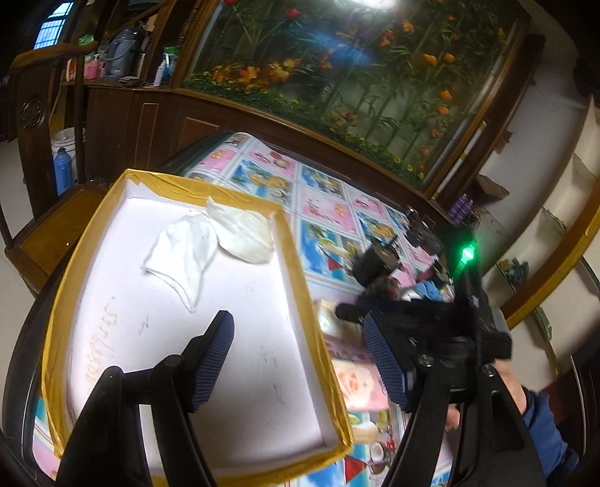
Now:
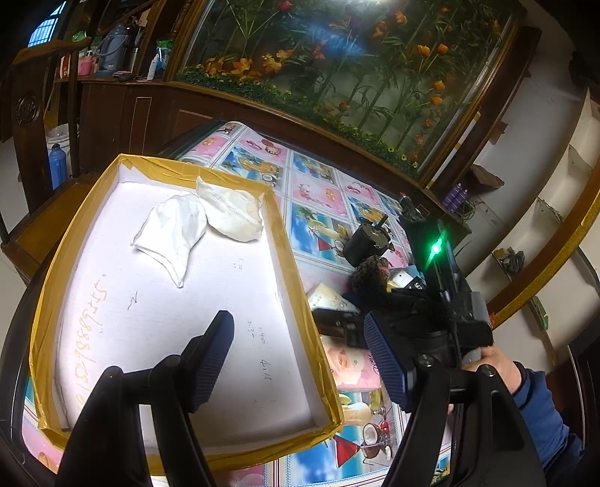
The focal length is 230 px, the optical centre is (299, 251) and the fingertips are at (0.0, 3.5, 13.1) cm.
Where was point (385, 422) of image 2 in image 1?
[391, 440]
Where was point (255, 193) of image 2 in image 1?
[265, 212]
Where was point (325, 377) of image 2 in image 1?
[337, 401]
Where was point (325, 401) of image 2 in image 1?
[336, 424]
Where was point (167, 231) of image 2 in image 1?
[178, 254]
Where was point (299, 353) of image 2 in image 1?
[311, 377]
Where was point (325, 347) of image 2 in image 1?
[336, 371]
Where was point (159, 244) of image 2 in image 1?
[170, 267]
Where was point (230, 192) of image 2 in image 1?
[241, 213]
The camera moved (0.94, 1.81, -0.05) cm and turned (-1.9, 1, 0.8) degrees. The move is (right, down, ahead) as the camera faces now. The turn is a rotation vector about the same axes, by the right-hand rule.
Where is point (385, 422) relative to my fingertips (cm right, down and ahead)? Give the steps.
In image 1: (391, 440)
Lens distortion: too large to triangulate
Estimated depth ≈ 18.9 cm
Right of the camera ≈ 9.4 cm
Down from the camera ≈ 18.8 cm
Offset = (right, down, depth) - fingertips = (9.4, 18.8, 18.9) - (0.0, 3.5, 13.1) = (9.4, 15.3, 5.8) cm
Would the fingertips close on that exact spot? no
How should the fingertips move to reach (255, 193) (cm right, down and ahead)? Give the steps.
In image 1: (265, 212)
Lens distortion: too large to triangulate
Estimated depth ≈ 32.6 cm
Right of the camera ≈ -6.6 cm
Down from the camera ≈ -8.6 cm
Offset = (right, down, depth) - fingertips = (-6.6, -8.6, 32.6) - (0.0, 3.5, 13.1) = (-6.6, -12.1, 19.5) cm
Would the fingertips close on that exact spot? no
